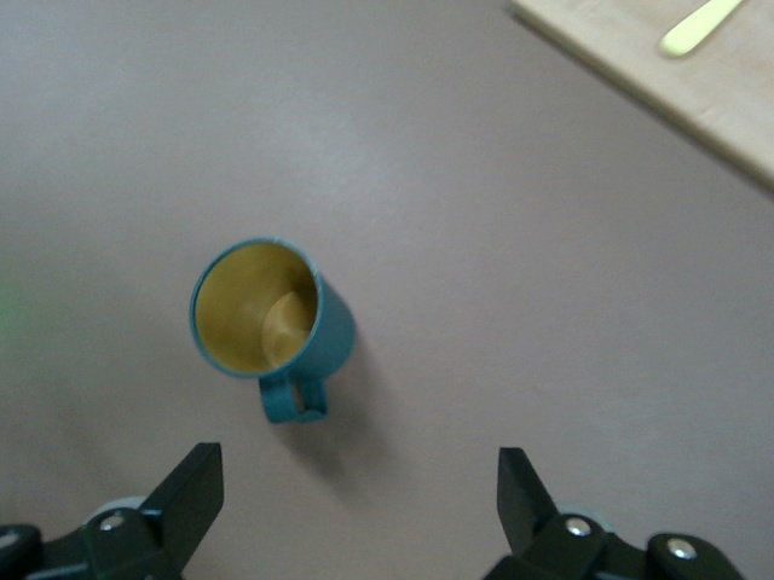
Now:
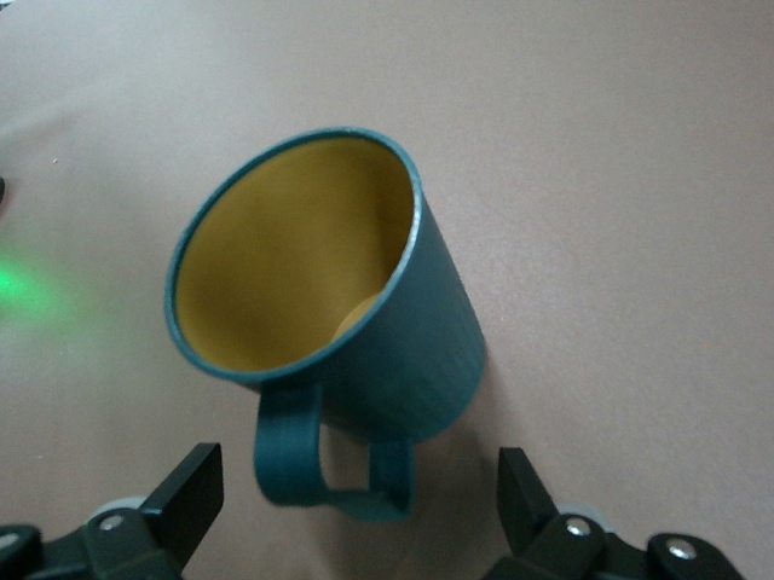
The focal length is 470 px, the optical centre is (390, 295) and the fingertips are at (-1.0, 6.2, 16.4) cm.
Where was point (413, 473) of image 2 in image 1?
[325, 394]
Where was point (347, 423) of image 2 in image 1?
[295, 381]
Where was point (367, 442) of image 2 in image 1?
[301, 385]
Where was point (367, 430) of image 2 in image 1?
[303, 382]
